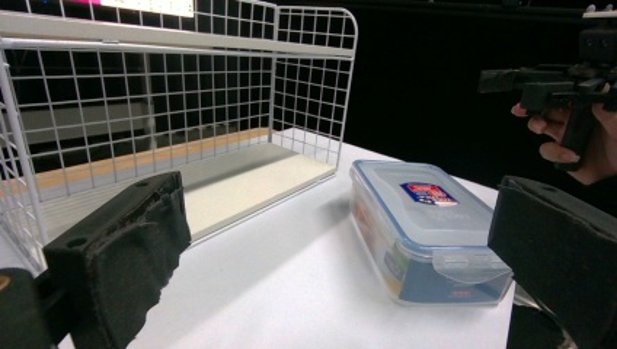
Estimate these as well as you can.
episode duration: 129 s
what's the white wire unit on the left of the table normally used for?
holding or organizing items
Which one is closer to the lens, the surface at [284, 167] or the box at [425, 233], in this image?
the box at [425, 233]
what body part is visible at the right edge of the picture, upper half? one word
Hand
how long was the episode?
129 s
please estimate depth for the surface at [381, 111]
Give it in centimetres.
around 79.0 cm
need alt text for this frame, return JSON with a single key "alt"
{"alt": "Gripper view of a white table with a wire shelf on the left, a clear lidded container on the right, and a hand holding a black device"}
